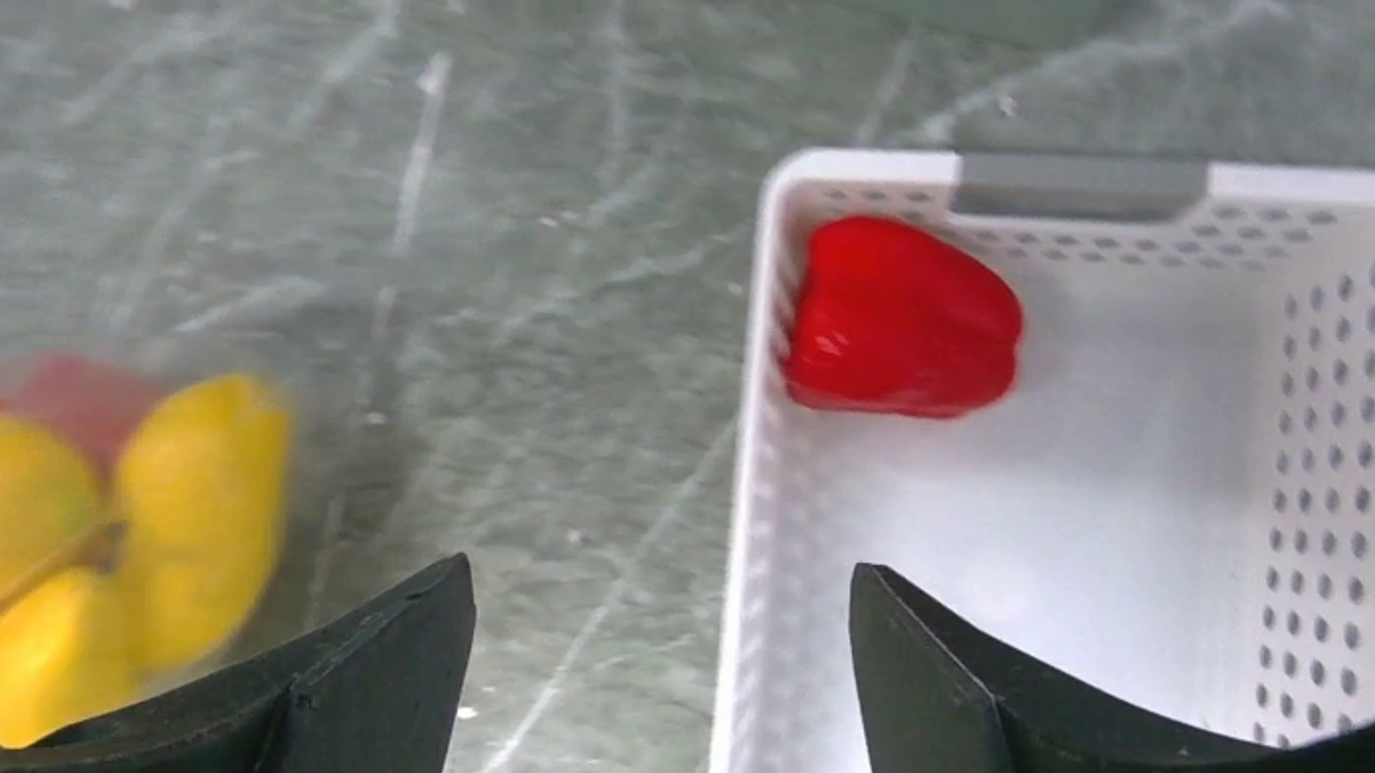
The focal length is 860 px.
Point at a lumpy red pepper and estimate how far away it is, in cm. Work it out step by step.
Pixel: (910, 316)
Edges: (797, 306), (1018, 337)
Apparent span = sqrt((1018 - 797)^2 + (337 - 306)^2) = 223 px
Actual span ≈ 8.6 cm
Distance from the camera = focal length * actual span / apparent span = 860 * 8.6 / 223 = 33.2 cm
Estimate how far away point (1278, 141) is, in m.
0.352
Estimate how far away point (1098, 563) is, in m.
0.352
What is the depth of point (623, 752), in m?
0.379
